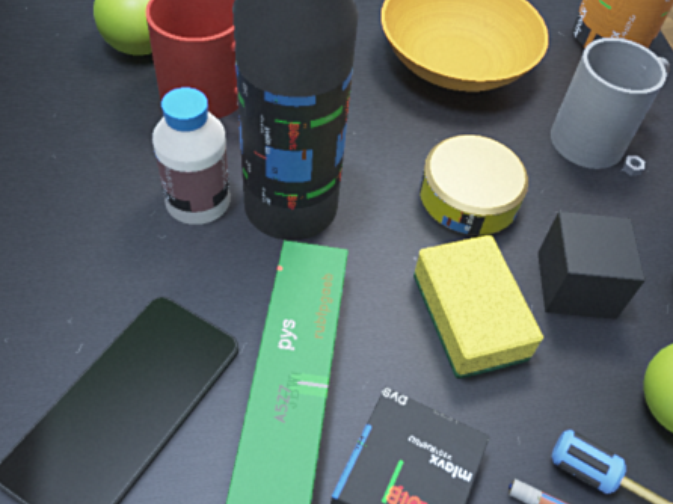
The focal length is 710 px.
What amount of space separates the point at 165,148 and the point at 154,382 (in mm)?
160

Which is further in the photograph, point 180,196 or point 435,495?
point 180,196

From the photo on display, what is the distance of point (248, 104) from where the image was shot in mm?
457

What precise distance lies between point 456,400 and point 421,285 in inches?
3.48

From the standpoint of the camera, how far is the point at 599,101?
568 millimetres

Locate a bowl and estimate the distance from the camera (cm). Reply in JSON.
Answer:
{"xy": [464, 32], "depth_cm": 71.6}

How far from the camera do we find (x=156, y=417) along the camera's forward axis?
1.512 ft

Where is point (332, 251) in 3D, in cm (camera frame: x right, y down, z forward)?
(-0.3, -0.1, 50.8)

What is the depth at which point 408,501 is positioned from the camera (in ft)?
1.38

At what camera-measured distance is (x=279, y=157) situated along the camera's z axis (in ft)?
1.57

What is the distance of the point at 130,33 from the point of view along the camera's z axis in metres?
0.62

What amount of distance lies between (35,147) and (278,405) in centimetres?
31.9

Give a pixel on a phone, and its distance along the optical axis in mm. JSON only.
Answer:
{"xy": [115, 418], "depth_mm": 459}

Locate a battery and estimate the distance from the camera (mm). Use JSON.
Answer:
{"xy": [545, 503], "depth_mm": 442}

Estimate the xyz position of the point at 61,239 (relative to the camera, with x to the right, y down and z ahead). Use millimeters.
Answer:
(-207, -10, 544)

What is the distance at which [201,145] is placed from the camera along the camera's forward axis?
49.9 cm

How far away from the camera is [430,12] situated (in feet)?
2.34

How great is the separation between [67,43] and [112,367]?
1.149 ft
